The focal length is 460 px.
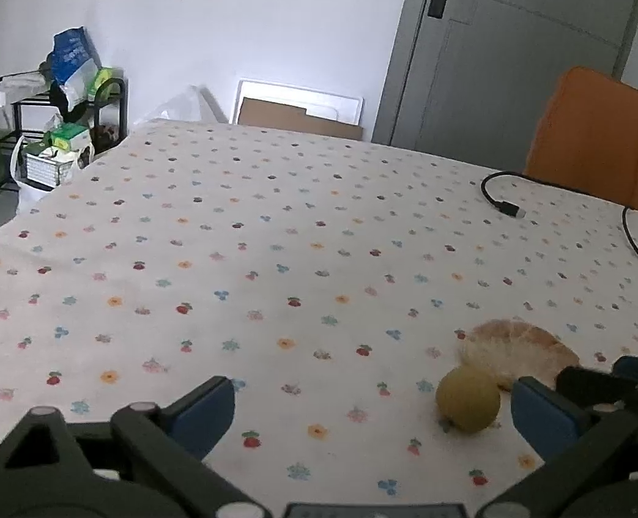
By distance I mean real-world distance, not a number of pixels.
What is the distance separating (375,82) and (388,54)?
114 mm

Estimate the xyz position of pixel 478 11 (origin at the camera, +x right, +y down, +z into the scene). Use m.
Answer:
(0.531, -0.881, 1.368)

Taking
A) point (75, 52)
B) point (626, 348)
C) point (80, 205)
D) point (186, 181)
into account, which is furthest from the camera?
point (75, 52)

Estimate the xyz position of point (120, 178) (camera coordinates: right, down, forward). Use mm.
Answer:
(-156, -63, 331)

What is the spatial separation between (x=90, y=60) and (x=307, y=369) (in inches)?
70.04

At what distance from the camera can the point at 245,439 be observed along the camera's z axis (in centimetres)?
16.2

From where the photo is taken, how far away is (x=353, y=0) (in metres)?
1.416

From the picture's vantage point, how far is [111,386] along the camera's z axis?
0.171 meters

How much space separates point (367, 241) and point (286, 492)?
7.29 inches

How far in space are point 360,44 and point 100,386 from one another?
1.575m

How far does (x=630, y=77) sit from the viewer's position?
133.2 cm

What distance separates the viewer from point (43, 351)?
17.8cm

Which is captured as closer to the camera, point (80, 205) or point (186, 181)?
point (80, 205)

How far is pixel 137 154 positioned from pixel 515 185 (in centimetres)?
37.8

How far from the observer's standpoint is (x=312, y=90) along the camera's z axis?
1598 mm

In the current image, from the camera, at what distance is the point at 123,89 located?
1619mm

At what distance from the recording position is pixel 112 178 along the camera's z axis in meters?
0.328

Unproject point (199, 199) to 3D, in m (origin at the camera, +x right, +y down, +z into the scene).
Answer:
(-0.086, -0.043, 0.318)

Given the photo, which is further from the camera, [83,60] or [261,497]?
[83,60]

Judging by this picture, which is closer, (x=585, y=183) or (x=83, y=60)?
(x=585, y=183)

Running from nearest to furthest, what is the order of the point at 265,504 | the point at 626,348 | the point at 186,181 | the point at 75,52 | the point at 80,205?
the point at 265,504, the point at 626,348, the point at 80,205, the point at 186,181, the point at 75,52

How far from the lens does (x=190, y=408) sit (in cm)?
11.2

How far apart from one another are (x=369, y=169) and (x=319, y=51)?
4.237 feet
